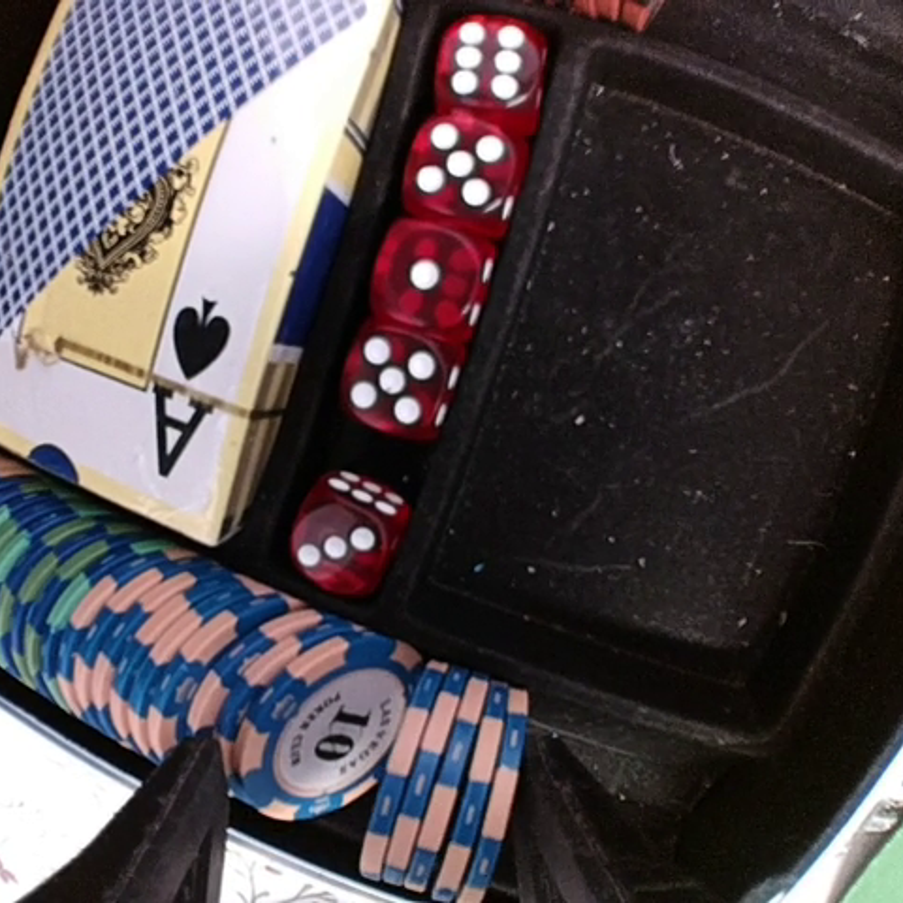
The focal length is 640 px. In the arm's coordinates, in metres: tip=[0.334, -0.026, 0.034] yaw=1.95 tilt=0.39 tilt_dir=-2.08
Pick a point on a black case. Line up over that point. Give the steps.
Black case: pixel (695, 493)
Spot straight below the gripper: (371, 767)
Gap right in the image ≈ 0.050 m
Gap up in the image ≈ 0.041 m
Image right, in the arm's axes = (cos(yaw), sin(yaw)) = (cos(1.95), sin(1.95)) = (-0.370, 0.929)
Image up, in the arm's axes = (-sin(yaw), cos(yaw)) = (-0.929, -0.370)
Move = gap right × image right + gap up × image up = 0.050 × (-0.370, 0.929) + 0.041 × (-0.929, -0.370) = (-0.057, 0.031) m
Goal = tip + move = (0.334, -0.026) + (-0.057, 0.031) = (0.277, 0.005) m
Distance to move = √((-0.057)² + 0.031²) = 0.065 m
Lined up to begin with (within 0.02 m)? 0.065 ≥ 0.02, so no
